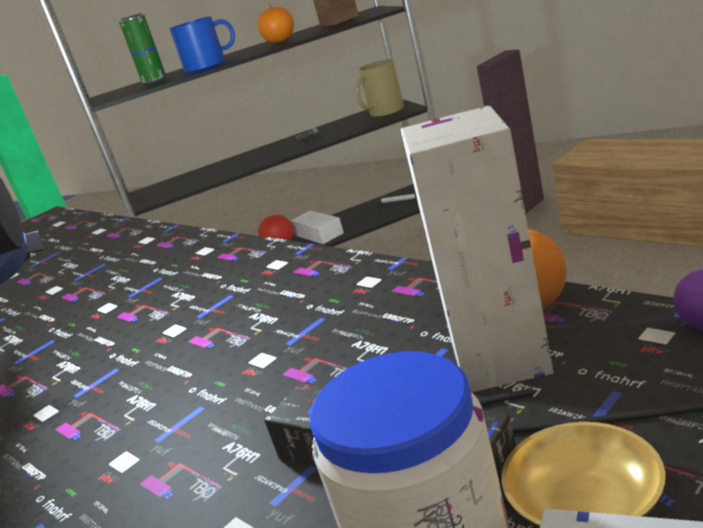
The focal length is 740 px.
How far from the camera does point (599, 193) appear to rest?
2283 mm

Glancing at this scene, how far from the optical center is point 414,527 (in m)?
0.348

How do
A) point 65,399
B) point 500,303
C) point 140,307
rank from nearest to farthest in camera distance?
point 500,303 < point 65,399 < point 140,307

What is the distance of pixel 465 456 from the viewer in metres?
0.347

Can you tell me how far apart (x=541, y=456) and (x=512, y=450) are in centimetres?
2.0

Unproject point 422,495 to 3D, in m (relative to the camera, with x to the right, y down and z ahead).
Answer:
(0.032, 0.106, 0.341)

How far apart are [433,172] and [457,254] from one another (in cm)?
6.5

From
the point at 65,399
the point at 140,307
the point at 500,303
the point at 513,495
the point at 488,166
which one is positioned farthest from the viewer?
the point at 140,307

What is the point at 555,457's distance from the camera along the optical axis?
483 mm

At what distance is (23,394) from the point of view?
781 mm

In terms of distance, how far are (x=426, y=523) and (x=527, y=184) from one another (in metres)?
2.409

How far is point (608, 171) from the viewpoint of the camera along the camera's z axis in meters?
2.227

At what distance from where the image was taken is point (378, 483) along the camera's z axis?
0.342m

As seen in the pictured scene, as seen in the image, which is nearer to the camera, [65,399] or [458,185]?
[458,185]

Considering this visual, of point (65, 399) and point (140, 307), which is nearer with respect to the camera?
point (65, 399)

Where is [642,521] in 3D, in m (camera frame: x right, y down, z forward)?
(0.140, 0.124, 0.359)

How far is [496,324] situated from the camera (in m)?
0.557

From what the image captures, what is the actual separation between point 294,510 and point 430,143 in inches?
10.60

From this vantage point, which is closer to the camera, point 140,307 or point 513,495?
point 513,495

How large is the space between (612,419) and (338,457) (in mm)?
245

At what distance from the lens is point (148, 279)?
98.7cm

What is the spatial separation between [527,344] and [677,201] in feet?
5.798

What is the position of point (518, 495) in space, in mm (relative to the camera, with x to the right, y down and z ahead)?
(102, 141, 456)
